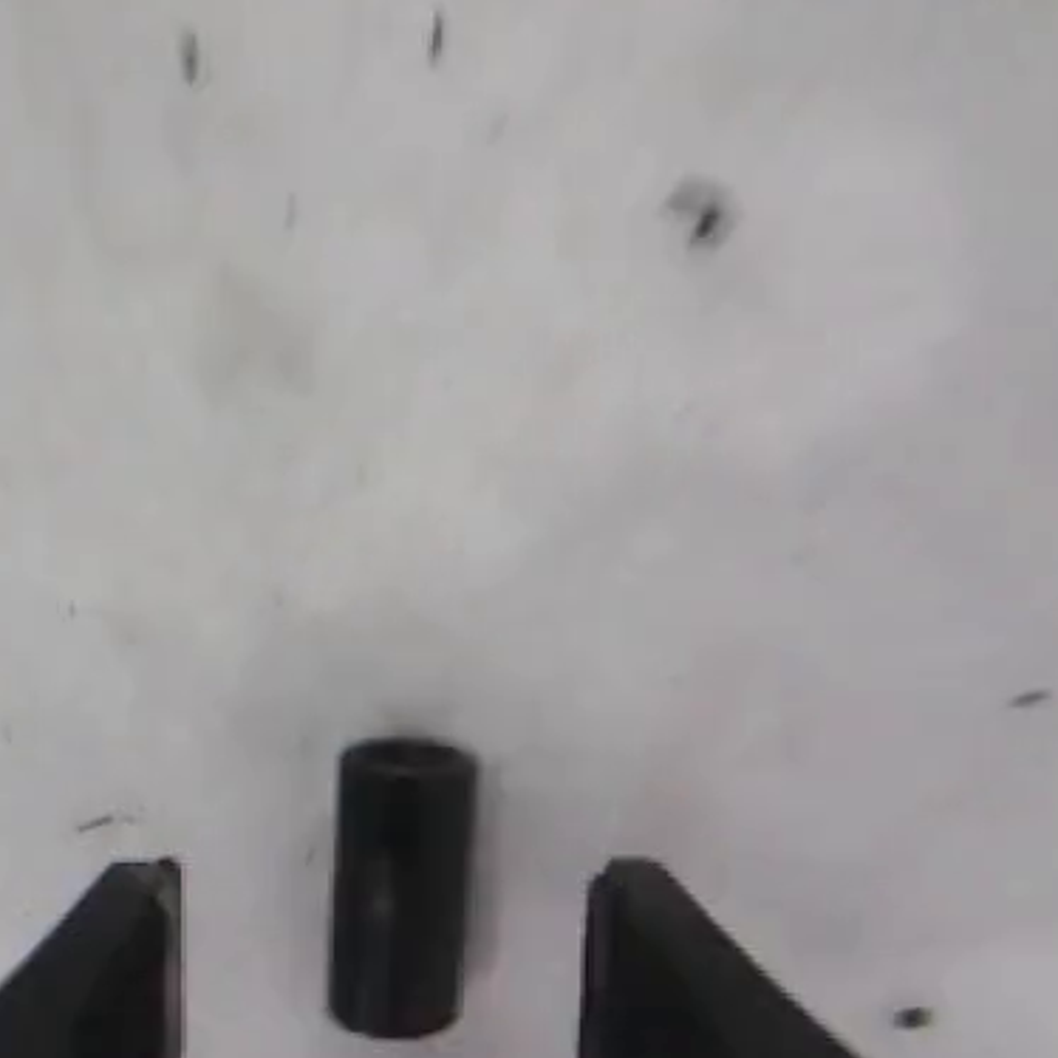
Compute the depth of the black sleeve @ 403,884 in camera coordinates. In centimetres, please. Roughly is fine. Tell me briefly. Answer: The z-distance from the camera to the black sleeve @ 403,884 is 20 centimetres.
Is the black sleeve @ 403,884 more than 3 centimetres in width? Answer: no
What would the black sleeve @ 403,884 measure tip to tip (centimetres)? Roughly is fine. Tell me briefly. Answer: Measured end to end, the black sleeve @ 403,884 is approximately 4 centimetres.
